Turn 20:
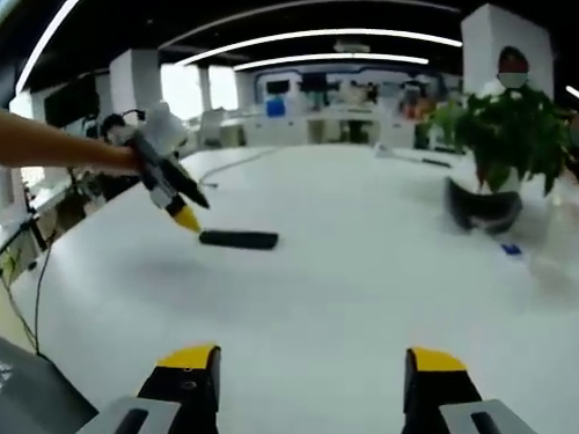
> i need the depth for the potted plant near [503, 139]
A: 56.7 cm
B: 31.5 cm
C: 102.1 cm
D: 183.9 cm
B
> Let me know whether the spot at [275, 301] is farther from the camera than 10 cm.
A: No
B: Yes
B
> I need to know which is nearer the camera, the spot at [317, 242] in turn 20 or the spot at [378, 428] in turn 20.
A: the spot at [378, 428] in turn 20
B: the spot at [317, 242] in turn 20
A
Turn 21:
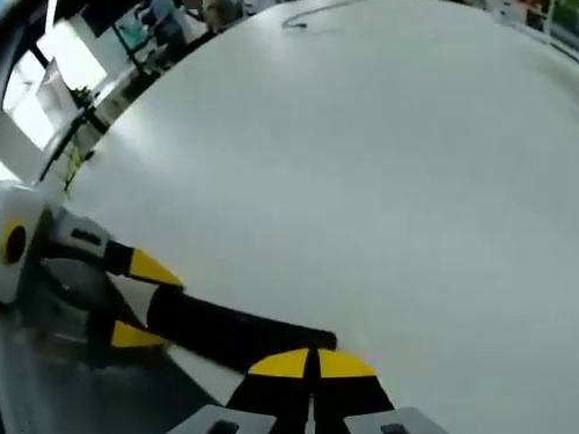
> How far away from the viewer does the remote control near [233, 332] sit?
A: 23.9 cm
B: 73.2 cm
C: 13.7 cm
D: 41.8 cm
C
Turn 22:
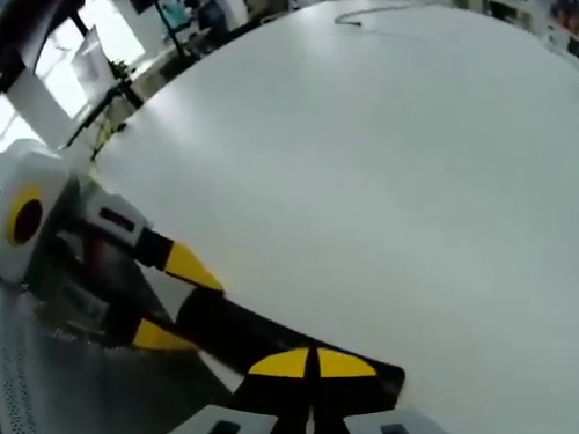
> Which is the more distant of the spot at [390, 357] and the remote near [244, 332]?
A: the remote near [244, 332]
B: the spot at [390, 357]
A
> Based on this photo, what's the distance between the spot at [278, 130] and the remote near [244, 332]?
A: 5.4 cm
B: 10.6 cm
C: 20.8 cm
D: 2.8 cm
C
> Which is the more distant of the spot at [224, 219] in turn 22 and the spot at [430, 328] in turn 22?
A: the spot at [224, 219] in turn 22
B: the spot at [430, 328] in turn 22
A
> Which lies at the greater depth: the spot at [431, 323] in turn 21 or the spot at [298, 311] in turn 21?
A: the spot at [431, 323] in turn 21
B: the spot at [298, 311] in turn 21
B
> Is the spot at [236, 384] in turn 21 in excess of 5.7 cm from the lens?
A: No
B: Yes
B
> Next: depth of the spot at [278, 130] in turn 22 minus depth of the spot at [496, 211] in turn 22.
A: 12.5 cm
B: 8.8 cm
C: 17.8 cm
A
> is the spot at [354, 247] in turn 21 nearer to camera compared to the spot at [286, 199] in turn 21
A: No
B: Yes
B
